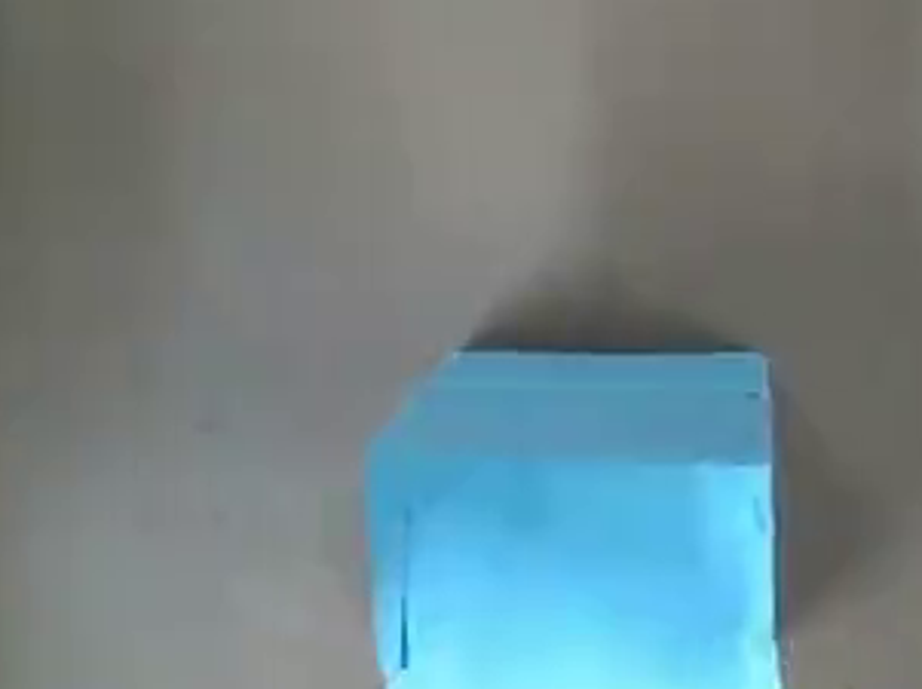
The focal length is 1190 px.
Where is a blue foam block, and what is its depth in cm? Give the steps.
Location: (583, 595)
Endpoints: (372, 598), (776, 598)
Size in pixels = 776 - 372 = 404 px
Real size: about 5.4 cm
Depth = focal length * real size / size in pixels = 1190 * 5.4 / 404 = 15.9 cm
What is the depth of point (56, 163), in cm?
22.0
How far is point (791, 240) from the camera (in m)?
0.207
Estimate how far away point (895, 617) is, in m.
0.219
